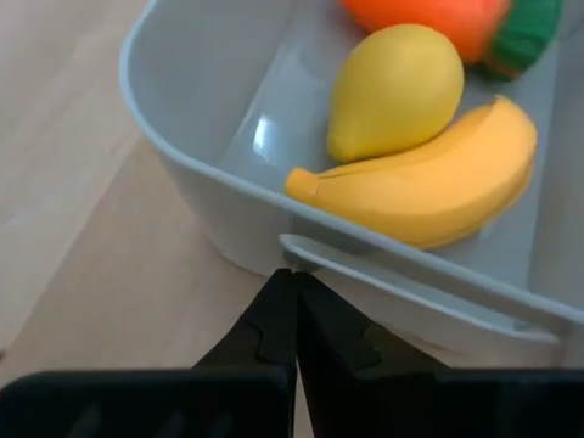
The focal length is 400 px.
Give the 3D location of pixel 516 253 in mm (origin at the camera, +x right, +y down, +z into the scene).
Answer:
(84, 13, 155)

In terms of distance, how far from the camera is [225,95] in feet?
0.464

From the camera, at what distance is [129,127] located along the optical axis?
15.9 centimetres

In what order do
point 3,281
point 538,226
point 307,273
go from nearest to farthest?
1. point 307,273
2. point 3,281
3. point 538,226

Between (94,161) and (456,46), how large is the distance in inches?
5.92

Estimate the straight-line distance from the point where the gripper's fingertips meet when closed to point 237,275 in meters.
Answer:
0.037

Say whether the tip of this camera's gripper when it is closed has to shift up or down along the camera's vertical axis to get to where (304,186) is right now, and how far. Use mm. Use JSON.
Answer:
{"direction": "up", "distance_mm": 30}

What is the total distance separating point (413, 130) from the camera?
0.135m

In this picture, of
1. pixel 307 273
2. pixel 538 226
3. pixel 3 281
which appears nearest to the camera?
pixel 307 273

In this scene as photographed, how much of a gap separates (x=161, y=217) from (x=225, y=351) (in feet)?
0.306

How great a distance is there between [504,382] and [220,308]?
10.9cm

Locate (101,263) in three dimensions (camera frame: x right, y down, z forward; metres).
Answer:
(-0.068, 0.016, 0.135)

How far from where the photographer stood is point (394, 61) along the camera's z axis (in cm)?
13.3

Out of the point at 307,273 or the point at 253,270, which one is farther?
the point at 253,270

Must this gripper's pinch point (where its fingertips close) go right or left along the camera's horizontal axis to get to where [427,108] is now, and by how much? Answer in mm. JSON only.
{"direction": "right", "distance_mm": 43}

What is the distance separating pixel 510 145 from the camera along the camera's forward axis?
0.426 ft

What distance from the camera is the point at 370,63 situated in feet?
0.448

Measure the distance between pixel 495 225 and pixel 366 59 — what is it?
0.264 ft

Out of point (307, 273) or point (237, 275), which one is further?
point (237, 275)

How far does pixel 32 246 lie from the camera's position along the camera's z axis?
0.133m

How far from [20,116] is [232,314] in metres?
0.120

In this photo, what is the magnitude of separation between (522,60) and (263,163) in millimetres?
112

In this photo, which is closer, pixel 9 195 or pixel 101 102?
pixel 9 195

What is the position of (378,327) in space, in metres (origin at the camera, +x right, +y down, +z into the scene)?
(0.016, 0.020, 0.073)

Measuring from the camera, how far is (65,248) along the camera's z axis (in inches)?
5.30

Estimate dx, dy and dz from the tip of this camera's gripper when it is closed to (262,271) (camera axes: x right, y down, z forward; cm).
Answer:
(-1.2, -0.2, 2.4)

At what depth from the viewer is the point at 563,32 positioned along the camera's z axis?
19.2 centimetres
